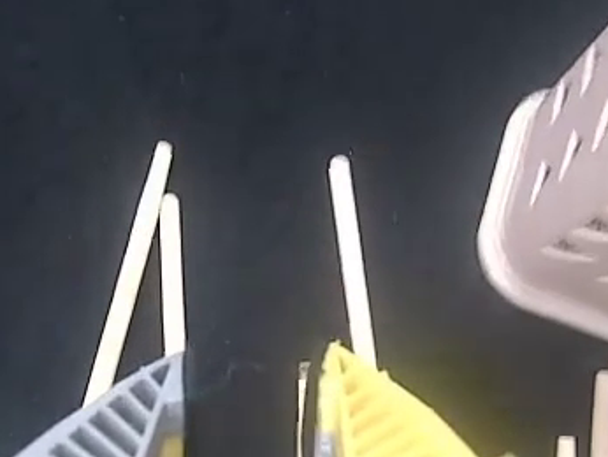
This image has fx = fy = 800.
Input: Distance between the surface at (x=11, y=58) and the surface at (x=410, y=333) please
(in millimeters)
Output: 138 mm
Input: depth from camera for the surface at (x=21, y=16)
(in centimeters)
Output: 23.5 cm
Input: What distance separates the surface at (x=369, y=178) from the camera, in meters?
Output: 0.236 m
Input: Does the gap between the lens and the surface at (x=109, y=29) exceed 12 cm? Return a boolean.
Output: true
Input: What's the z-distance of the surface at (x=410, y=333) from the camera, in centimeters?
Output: 22.1 cm
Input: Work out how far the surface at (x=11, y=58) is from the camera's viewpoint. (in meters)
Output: 0.230 m
